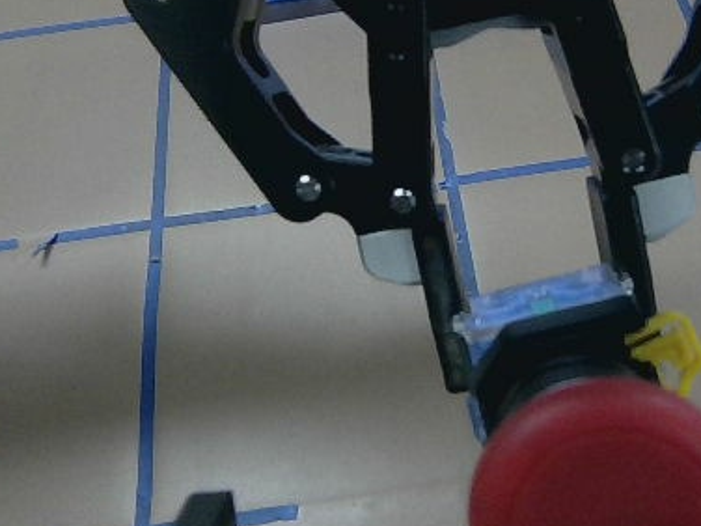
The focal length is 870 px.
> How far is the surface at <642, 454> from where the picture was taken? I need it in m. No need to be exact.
about 0.11 m
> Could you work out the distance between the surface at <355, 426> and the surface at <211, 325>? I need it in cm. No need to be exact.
about 13 cm
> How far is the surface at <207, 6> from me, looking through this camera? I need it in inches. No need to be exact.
about 7 in
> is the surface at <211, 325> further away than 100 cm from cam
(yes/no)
no
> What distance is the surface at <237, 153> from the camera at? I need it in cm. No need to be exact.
about 20 cm
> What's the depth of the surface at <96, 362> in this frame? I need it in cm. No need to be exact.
about 63 cm
